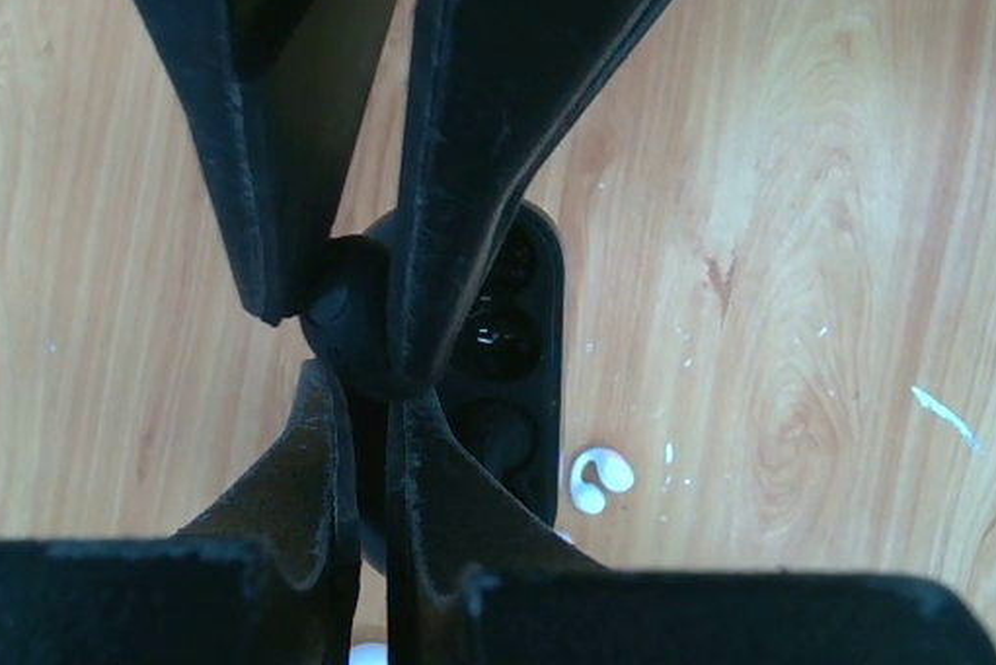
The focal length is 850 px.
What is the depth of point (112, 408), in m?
0.402
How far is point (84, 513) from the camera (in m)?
0.402
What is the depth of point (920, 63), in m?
0.339
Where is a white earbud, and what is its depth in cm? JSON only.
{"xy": [601, 459], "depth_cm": 34.9}
